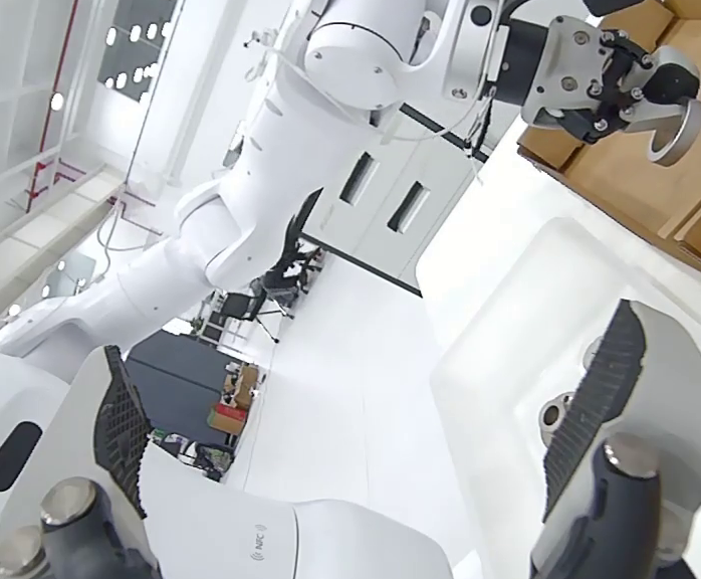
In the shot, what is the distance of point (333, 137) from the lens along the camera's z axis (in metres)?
0.417

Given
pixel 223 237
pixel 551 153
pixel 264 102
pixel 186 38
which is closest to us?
pixel 264 102

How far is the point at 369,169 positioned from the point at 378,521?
71.1 centimetres

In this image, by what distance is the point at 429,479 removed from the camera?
6.327ft

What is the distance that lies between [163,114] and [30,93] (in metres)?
1.415

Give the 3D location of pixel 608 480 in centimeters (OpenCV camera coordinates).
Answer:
(3.8, 2.9, 6.8)

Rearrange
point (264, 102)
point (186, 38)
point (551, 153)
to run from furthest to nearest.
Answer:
1. point (186, 38)
2. point (551, 153)
3. point (264, 102)

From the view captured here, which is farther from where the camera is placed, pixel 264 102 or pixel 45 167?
pixel 45 167

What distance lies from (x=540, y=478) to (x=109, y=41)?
709.1 cm

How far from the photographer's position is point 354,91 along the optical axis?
37.5 cm

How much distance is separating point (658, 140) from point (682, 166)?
0.091m

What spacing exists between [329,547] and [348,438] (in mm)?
2607

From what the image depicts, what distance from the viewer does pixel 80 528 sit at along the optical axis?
0.239 ft

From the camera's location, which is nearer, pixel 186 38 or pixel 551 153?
pixel 551 153

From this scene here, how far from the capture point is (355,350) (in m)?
3.548

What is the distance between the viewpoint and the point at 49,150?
6211mm

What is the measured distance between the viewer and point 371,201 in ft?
3.458

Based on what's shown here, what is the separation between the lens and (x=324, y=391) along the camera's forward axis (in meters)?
3.731

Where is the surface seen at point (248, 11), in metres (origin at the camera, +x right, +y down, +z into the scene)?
(-1.241, -3.258, 5.843)

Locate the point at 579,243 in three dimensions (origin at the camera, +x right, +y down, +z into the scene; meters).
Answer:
(0.185, -0.038, 0.388)

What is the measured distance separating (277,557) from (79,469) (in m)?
0.417

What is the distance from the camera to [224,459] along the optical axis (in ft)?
16.772

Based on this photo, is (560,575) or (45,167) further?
(45,167)
